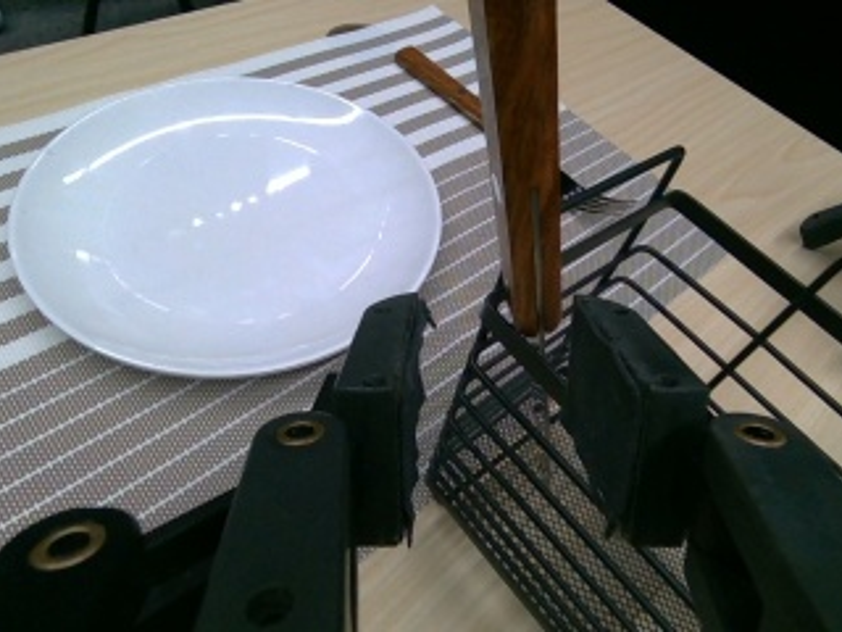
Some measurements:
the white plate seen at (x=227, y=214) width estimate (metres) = 0.20
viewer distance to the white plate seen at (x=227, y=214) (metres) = 0.29
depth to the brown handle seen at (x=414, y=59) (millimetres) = 395
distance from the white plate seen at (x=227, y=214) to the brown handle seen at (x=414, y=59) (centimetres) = 18
